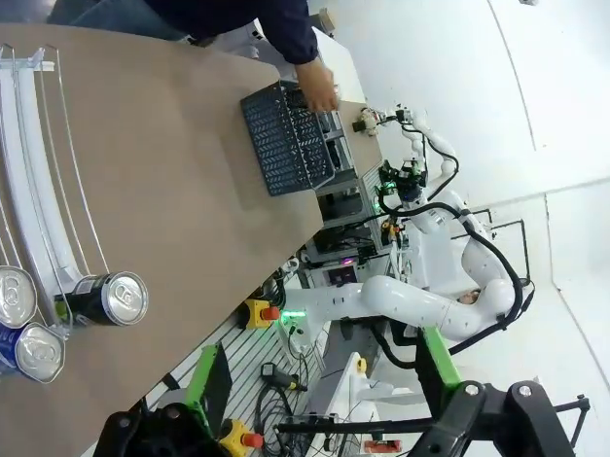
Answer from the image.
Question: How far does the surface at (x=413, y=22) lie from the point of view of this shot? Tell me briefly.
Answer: 3.75 m from the camera.

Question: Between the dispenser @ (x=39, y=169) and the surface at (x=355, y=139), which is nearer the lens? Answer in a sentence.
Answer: The dispenser @ (x=39, y=169) is nearer the lens.

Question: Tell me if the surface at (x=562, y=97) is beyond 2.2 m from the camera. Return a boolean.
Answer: True

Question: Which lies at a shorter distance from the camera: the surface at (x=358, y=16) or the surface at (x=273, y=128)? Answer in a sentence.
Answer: That's the surface at (x=273, y=128).

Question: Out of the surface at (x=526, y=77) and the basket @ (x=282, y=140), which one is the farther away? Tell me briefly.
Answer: The surface at (x=526, y=77).

